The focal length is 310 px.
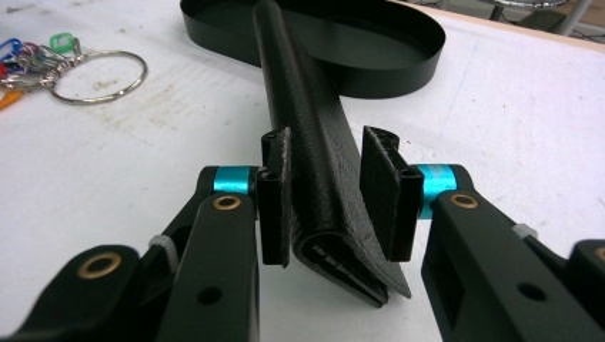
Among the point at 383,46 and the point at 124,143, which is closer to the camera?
the point at 124,143

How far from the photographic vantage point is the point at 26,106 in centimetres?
26.4

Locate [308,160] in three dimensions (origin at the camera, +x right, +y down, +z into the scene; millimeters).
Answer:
(2, -4, 114)

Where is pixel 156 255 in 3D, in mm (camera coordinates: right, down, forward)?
(-31, 18, 65)

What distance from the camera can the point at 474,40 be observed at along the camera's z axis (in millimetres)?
353

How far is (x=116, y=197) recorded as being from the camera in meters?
0.201

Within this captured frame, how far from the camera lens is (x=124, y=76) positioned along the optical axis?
0.973ft

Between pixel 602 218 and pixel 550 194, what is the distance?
0.030 m

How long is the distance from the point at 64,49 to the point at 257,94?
0.225 meters

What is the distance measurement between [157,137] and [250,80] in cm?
10.2

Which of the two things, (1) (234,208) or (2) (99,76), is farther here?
(2) (99,76)

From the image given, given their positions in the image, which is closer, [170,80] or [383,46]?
[170,80]

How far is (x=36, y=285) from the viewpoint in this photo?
0.531 ft

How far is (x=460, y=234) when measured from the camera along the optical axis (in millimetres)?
63

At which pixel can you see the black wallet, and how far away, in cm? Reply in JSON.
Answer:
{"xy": [307, 143], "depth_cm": 12.4}

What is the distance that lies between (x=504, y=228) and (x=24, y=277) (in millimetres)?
220

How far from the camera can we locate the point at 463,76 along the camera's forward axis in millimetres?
303

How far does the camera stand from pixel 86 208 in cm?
19.5
